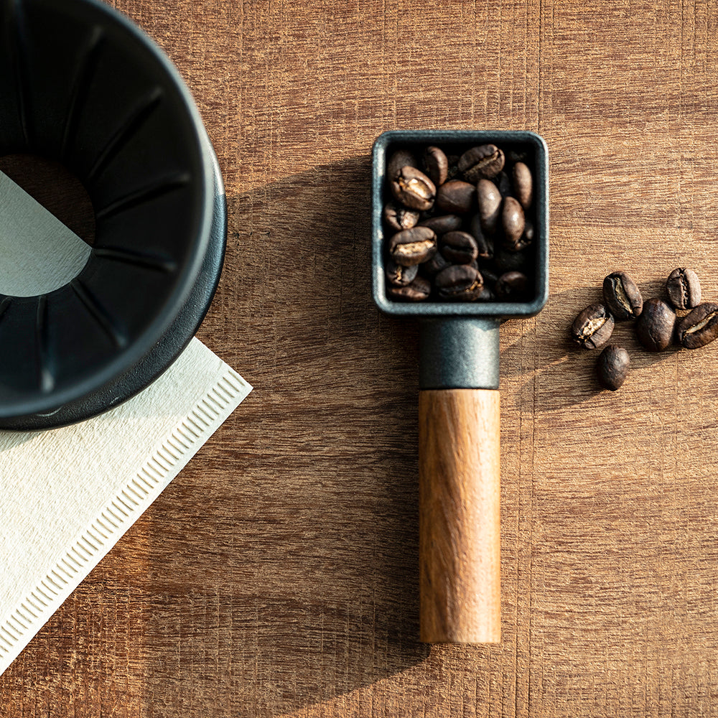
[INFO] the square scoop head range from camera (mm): 221
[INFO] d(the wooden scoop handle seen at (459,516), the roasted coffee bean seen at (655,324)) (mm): 60
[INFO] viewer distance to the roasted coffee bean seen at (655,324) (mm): 231
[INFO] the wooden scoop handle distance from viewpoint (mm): 222
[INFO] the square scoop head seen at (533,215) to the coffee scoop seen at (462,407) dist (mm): 43
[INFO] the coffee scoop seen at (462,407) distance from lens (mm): 223
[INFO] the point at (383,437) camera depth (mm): 236
